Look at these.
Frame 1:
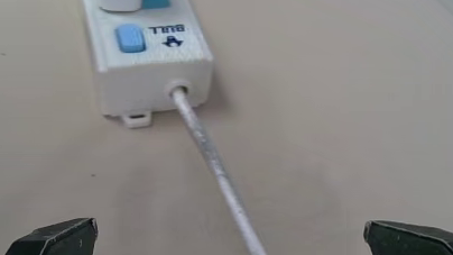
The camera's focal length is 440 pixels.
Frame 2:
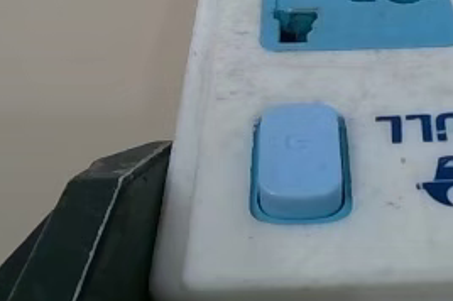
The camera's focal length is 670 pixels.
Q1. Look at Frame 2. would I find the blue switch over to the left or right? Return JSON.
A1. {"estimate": "right"}

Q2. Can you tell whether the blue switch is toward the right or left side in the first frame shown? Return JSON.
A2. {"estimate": "left"}

